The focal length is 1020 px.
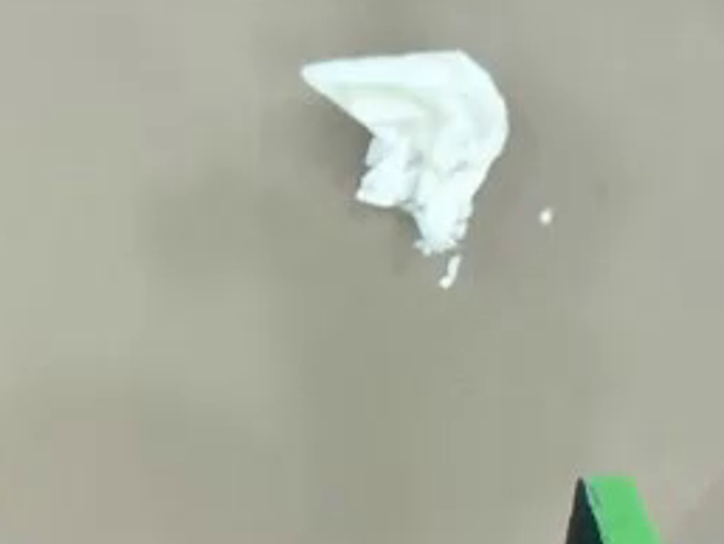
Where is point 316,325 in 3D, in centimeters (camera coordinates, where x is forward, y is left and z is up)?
(40.8, 1.8, -2.1)

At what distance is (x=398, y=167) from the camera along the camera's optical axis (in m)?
0.383

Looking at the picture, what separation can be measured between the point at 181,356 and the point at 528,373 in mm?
141

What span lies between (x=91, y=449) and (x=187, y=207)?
0.112 meters

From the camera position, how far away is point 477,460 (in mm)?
416

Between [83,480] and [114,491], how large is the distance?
1.4cm

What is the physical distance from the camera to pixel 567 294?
1.322ft

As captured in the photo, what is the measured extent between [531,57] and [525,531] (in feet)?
0.641

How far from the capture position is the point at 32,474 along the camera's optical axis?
1.392 feet

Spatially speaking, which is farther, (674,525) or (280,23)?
(674,525)

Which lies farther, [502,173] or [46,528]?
[46,528]

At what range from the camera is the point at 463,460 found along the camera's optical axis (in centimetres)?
41.7

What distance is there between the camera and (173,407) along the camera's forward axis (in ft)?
1.366

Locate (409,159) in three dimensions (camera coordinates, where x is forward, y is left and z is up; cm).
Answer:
(38.4, -1.8, 4.2)

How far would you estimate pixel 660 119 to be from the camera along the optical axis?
39.0 cm

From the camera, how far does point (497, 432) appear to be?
41.4 cm

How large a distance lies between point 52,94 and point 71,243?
0.061 m

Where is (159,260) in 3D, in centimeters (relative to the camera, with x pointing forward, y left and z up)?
(40.6, 8.1, 0.4)

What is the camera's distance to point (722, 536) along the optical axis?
0.420 m

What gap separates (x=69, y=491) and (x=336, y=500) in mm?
116
